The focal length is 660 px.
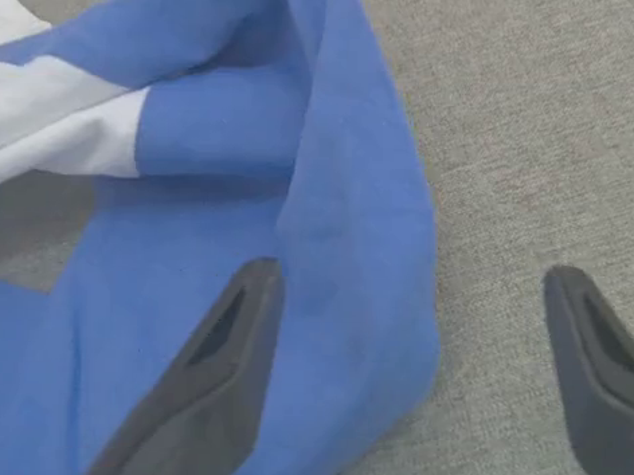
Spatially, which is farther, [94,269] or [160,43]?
[94,269]

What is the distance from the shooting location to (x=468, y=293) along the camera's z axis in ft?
0.536

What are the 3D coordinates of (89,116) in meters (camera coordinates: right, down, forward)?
(-0.059, -0.032, 0.179)

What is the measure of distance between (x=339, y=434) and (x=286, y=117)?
0.080m

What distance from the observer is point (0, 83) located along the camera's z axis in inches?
7.13

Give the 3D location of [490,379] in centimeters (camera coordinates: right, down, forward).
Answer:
(4.0, 3.3, 15.1)

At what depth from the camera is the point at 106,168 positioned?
18.4cm

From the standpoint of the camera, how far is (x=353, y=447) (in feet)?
0.470

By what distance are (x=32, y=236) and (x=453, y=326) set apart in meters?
0.133

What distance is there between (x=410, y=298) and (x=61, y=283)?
11.5cm

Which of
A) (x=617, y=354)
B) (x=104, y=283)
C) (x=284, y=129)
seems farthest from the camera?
(x=104, y=283)

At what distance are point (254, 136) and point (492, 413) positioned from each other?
9.0 cm

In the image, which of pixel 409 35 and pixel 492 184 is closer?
pixel 492 184

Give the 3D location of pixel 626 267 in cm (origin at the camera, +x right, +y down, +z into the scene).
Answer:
(7.6, 0.8, 15.5)

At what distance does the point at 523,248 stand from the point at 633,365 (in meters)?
0.084

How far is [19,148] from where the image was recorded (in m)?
0.181

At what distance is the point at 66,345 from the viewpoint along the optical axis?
0.184 meters

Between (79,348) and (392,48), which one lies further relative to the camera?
(392,48)

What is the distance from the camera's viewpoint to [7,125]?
0.181 m

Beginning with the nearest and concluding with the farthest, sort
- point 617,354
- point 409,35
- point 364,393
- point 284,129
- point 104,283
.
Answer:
point 617,354 → point 364,393 → point 284,129 → point 104,283 → point 409,35

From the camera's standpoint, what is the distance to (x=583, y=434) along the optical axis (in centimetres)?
8.3

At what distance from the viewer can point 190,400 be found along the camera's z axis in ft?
0.262

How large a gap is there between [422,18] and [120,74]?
0.328 feet
